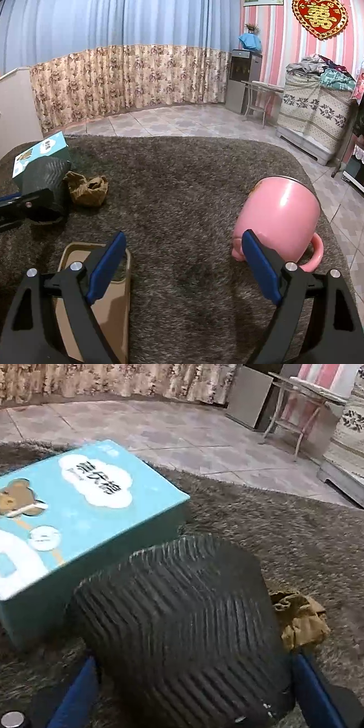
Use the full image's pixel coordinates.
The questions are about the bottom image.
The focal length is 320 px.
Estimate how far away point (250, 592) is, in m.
0.109
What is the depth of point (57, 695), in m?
0.083
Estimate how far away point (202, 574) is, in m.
0.104
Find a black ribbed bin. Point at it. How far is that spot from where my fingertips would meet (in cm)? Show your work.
Where the fingertips would meet: at (194, 659), depth ≈ 13.1 cm
Black ribbed bin: at (190, 640), depth ≈ 9.5 cm
Forward = object depth - fingertip depth = 9.5 - 13.1 = -3.6 cm
Right of the fingertips ≈ -0.1 cm
Down from the fingertips ≈ -1.5 cm
Total distance = √(forward² + right² + down²) = √((-3.6)² + (-0.1)² + (-1.5)²) = 3.9 cm
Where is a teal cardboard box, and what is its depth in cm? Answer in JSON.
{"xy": [61, 521], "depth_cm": 12.4}
